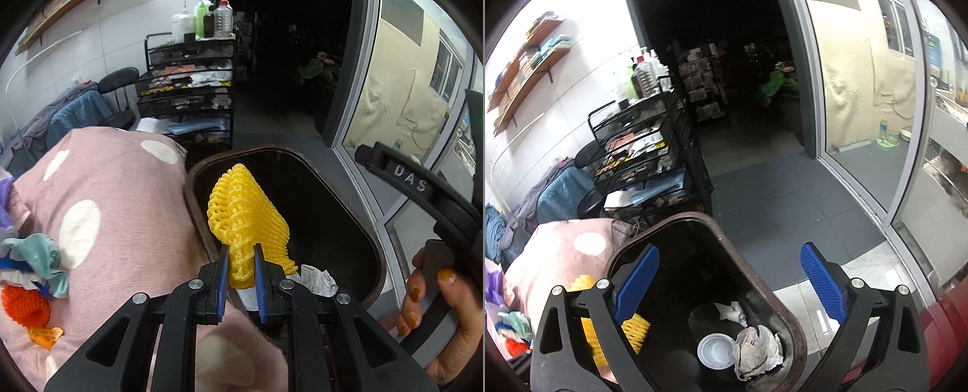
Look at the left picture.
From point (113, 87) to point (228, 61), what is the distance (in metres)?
0.82

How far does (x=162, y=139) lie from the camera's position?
313 millimetres

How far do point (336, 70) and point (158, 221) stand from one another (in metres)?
2.27

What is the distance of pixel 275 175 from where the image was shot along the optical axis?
0.35 meters

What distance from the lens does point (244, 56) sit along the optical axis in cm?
230.6

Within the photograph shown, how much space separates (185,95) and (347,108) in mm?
1227

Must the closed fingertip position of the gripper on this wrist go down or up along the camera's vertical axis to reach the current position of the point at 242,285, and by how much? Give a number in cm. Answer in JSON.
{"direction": "down", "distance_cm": 1.9}

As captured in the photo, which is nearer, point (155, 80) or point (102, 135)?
point (102, 135)

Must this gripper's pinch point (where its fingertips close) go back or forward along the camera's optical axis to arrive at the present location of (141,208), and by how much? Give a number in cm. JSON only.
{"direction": "forward", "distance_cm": 2.8}

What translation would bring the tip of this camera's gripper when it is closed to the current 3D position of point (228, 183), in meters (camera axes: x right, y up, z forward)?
(-0.011, 0.051, 0.020)

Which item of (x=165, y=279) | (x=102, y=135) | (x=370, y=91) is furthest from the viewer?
(x=370, y=91)

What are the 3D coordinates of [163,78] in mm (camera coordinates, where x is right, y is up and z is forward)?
(-264, 417, 477)

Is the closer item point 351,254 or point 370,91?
point 351,254

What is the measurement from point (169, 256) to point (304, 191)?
25.5cm

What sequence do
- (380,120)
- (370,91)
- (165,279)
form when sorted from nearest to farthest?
1. (165,279)
2. (370,91)
3. (380,120)

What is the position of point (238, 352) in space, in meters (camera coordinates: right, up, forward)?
(-0.003, -0.095, 0.089)

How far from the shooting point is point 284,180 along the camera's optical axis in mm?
352

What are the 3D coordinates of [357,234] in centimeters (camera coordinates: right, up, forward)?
(16.8, -4.6, 23.0)

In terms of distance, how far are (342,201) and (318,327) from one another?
23.7 centimetres

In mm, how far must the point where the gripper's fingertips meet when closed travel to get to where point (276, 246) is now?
36

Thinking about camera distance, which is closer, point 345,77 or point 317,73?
point 345,77

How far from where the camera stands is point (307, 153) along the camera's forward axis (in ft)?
4.59

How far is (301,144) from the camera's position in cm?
148.4

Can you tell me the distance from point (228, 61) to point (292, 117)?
4.864ft

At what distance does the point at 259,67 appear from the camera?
8.329ft

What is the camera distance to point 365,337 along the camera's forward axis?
4.4cm

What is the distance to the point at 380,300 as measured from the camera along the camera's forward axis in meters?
0.68
